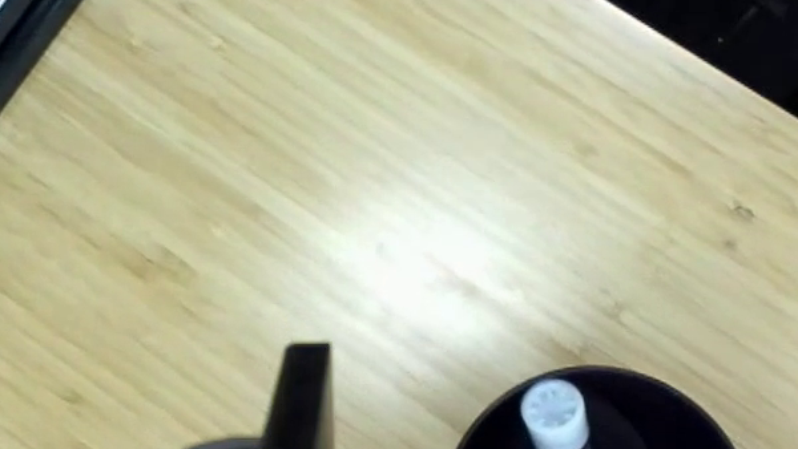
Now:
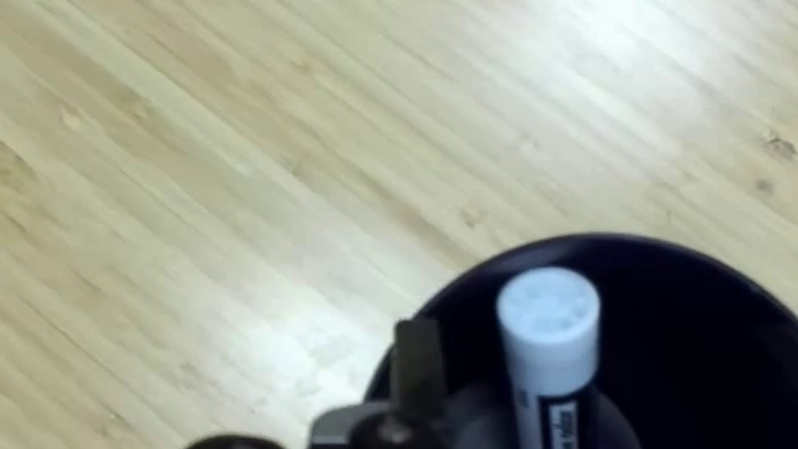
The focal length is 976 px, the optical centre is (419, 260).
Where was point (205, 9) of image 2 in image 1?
[304, 139]
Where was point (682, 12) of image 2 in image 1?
[663, 111]
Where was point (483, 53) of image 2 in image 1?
[512, 157]
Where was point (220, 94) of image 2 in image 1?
[321, 203]
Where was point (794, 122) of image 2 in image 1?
[752, 193]
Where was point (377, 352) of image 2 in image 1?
[454, 393]
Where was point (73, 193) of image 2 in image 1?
[224, 285]
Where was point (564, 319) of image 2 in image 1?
[562, 417]
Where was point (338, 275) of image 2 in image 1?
[418, 333]
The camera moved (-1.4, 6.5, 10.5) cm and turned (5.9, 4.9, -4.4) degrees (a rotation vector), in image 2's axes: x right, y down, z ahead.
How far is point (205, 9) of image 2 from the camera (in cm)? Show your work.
Same point in image 1: (304, 139)
Lens distortion: small
Corrected for the turn = (304, 139) rotated by (-5.9, -4.9, 4.4) degrees = (225, 227)
Shift in y = 227 − 9 = 218 px
Pixels from centre = 227 − 260 = -33 px
Depth = (focal length × move down − pixels from centre × move ahead) / shift = (976 × 6.5 − (-33) × 10.5) / 218 = (6344 − (-346.5)) / 218 = 6690.5 / 218 = 30.7 cm
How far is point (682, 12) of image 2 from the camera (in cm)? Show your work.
Same point in image 1: (663, 111)
Lens distortion: small
Corrected for the turn = (663, 111) rotated by (-5.9, -4.9, 4.4) degrees = (581, 230)
Shift in y = 230 − 12 = 218 px
Pixels from centre = 230 − 260 = -30 px
Depth = (focal length × move down − pixels from centre × move ahead) / shift = (976 × 6.5 − (-30) × 10.5) / 218 = (6344 − (-315)) / 218 = 6659 / 218 = 30.5 cm
